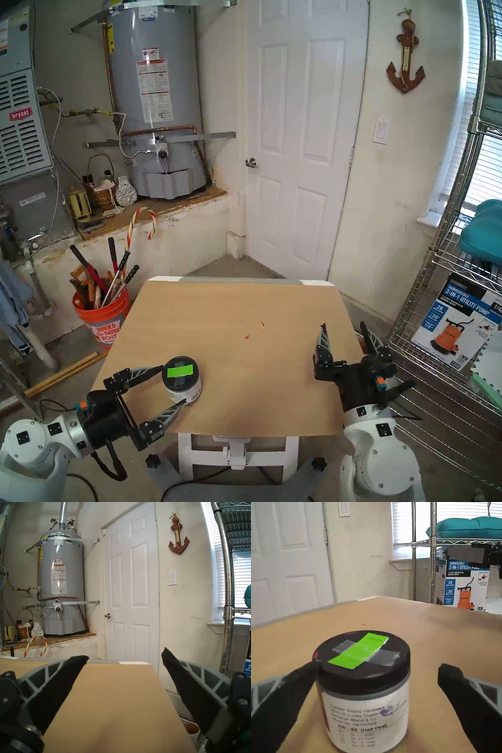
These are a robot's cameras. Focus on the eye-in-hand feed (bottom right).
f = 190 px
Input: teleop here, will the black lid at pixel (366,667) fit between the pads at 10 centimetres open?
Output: yes
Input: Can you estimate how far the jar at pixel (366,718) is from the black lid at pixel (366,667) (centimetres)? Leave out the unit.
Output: 3.4
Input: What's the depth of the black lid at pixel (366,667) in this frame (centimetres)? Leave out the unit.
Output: 11.6
